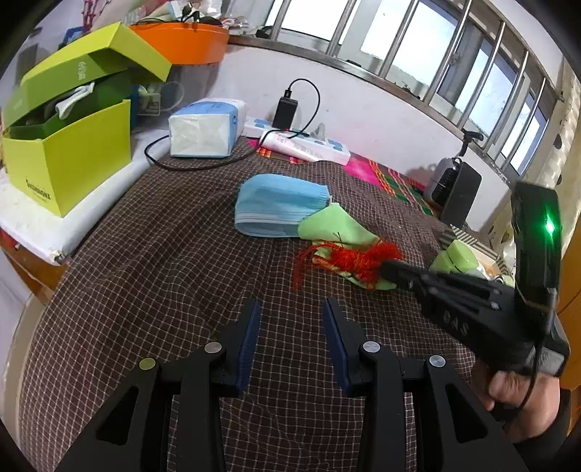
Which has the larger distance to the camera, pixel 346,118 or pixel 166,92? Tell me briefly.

Pixel 346,118 is more distant.

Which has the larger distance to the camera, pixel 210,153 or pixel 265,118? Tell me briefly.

Pixel 265,118 is more distant.

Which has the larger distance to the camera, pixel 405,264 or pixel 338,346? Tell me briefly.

Pixel 405,264 is more distant.

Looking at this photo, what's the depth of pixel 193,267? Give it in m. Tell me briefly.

It's roughly 0.171 m from the lens.

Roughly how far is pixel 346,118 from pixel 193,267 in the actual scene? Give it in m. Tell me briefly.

Straight line: 0.505 m.

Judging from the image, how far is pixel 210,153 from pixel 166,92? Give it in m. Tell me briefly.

The distance is about 0.225 m.

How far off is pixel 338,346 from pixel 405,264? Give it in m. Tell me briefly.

They're about 0.120 m apart.

